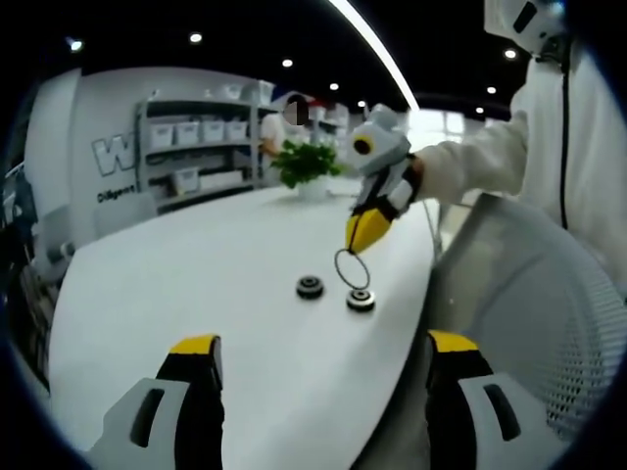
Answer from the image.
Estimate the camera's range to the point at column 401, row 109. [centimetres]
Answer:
Roughly 429.9 cm
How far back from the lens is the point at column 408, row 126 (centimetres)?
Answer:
Roughly 434.3 cm
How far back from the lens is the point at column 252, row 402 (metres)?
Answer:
Roughly 0.150 m
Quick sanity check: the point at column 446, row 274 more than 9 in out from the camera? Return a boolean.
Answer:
True
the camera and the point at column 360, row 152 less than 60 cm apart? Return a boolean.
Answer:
True
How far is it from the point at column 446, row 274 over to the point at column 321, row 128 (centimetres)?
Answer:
Roughly 418.6 cm
